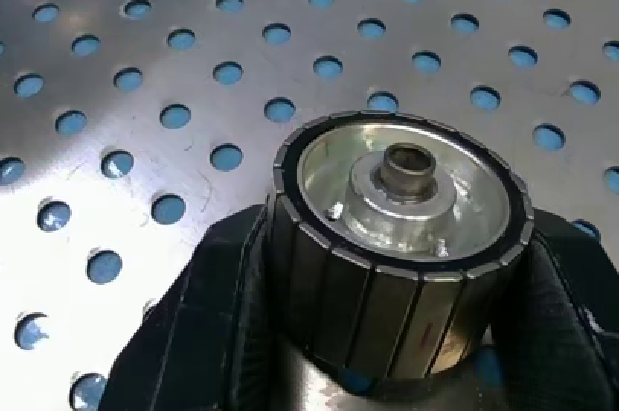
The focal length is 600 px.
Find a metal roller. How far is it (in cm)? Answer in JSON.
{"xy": [400, 221], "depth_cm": 7.9}
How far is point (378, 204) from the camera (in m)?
0.08
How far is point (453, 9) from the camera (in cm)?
13.9
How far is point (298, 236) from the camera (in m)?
0.08
